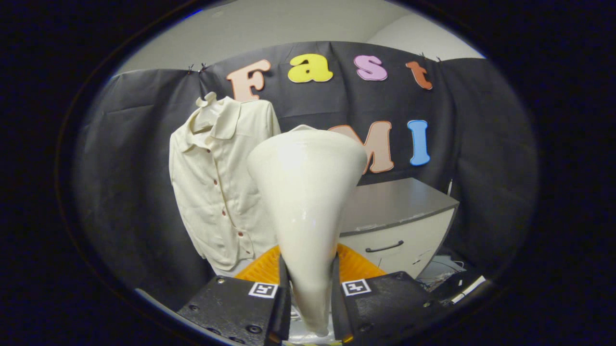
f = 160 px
Q: Distance of the cream shirt at (216,187) from camera < 200 millimeters?
A) Yes
B) No
A: B
Q: Please determine how far apart the garment steamer at (308,202) and the cream shirt at (216,187) are.
A) 702 millimeters
B) 1406 millimeters
C) 2812 millimeters
D) 351 millimeters
A: D
Q: How much distance separates the camera from pixel (249,274)?
A) 74 millimeters
B) 107 millimeters
A: A
Q: What's the z-distance of pixel (276,203) from the camera?
A) 104 millimeters
B) 287 millimeters
C) 146 millimeters
D) 204 millimeters
A: A
Q: How far apart are pixel (276,203) and pixel (269,259) in real space, point to point?
A) 100 millimeters
B) 52 millimeters
C) 192 millimeters
A: B
Q: Depth of the garment steamer at (308,202) from the viewer?
A) 97 millimeters
B) 162 millimeters
A: A
